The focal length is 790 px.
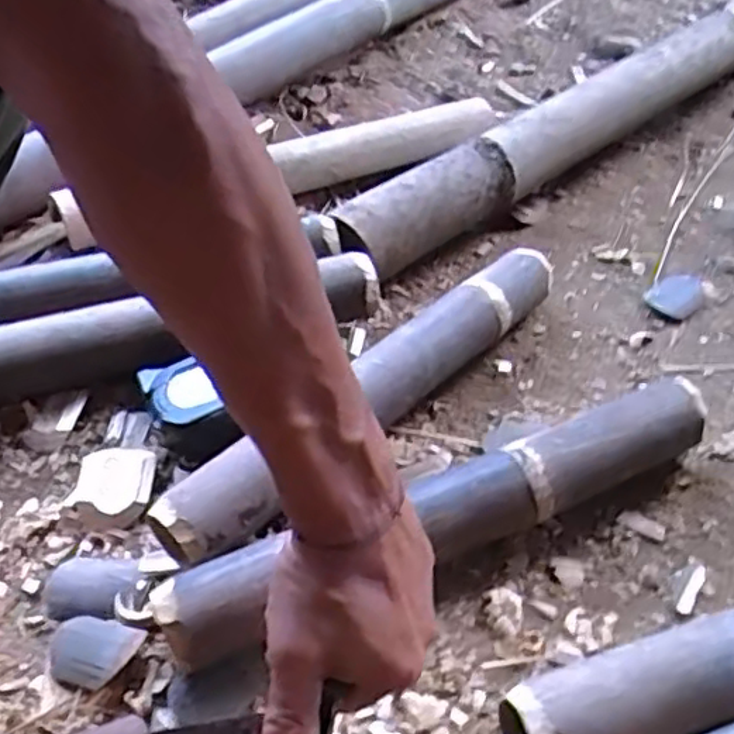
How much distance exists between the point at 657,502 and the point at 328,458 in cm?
33.6

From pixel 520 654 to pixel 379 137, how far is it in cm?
54.7

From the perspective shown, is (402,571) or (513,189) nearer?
(402,571)

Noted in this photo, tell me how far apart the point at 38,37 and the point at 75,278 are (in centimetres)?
41.2

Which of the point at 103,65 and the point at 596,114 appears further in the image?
the point at 596,114

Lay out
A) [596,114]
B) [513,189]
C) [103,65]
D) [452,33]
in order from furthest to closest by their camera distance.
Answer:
[452,33], [596,114], [513,189], [103,65]

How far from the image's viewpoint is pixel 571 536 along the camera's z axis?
1.798 feet

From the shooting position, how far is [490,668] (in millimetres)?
475

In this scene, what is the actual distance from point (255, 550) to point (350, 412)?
7.37 inches

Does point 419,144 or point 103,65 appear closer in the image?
point 103,65

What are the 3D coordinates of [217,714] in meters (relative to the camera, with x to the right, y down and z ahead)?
(-0.084, 0.196, 0.453)

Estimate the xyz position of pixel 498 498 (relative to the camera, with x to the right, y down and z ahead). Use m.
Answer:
(0.085, 0.084, 0.509)

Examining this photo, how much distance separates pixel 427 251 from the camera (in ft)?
2.45

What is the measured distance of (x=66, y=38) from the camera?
0.23 meters

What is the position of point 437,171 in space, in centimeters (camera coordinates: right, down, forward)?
(6.6, -18.3, 73.8)

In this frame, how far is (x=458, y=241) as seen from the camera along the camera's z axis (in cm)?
77.2

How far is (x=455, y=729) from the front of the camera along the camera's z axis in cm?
45.4

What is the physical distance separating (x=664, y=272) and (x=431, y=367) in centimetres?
28.5

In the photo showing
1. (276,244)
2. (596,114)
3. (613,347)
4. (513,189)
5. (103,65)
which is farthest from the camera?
(596,114)

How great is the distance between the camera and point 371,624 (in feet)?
1.11

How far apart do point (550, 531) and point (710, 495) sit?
0.13 metres

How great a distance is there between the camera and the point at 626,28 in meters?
1.07

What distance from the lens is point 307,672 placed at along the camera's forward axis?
33.3 centimetres
